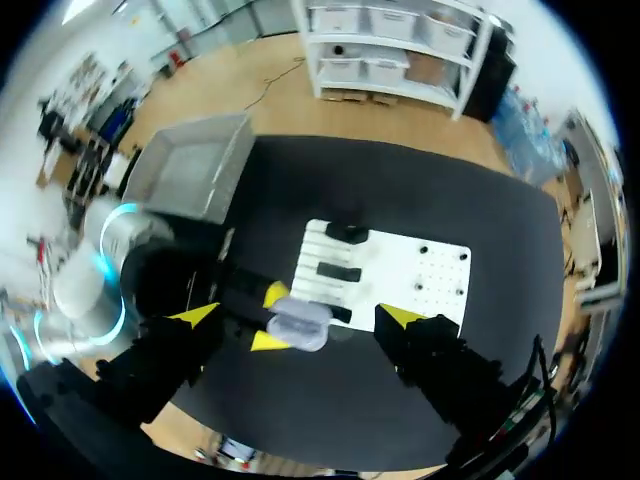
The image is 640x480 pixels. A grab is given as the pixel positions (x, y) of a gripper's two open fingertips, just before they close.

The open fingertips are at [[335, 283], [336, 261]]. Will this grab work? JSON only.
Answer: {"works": true}

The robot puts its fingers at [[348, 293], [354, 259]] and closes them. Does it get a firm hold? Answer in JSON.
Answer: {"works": true}

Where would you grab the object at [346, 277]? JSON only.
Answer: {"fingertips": [[340, 291], [341, 256]]}

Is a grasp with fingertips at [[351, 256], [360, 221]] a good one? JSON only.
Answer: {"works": true}

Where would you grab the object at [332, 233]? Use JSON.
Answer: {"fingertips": [[343, 250], [349, 223]]}

